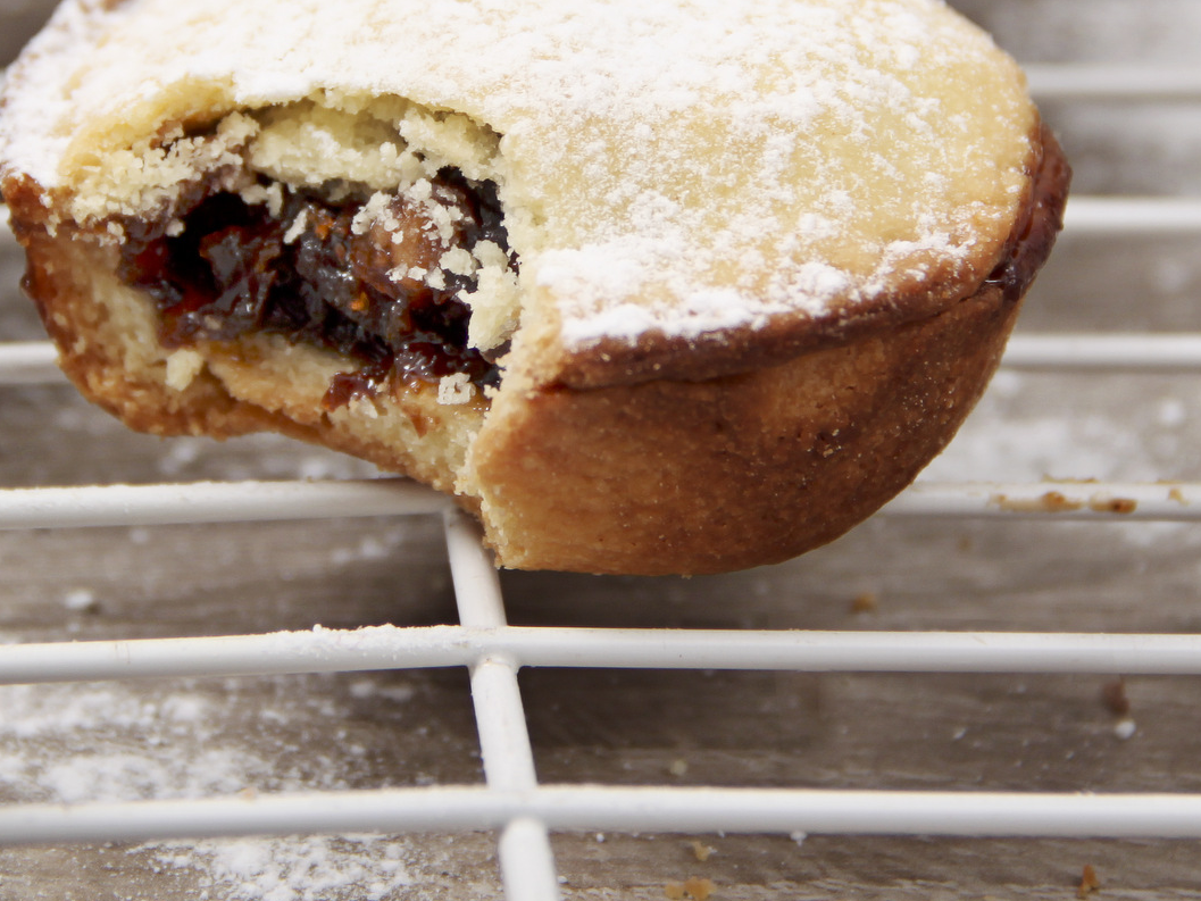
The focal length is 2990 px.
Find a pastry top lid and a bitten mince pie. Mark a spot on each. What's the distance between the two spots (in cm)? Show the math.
Pastry top lid: at (576, 98), depth ≈ 18.0 cm
Bitten mince pie: at (538, 207), depth ≈ 18.0 cm
Gap in the image plane ≈ 0.7 cm
Depth gap = 18.0 − 18.0 = 0.0 cm
Distance = √(gap in the image plane² + depth gap²) = √(0.7² + 0.0²) = 0.7 cm
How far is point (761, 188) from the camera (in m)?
0.178
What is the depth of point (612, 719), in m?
0.189
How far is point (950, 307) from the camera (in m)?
0.178
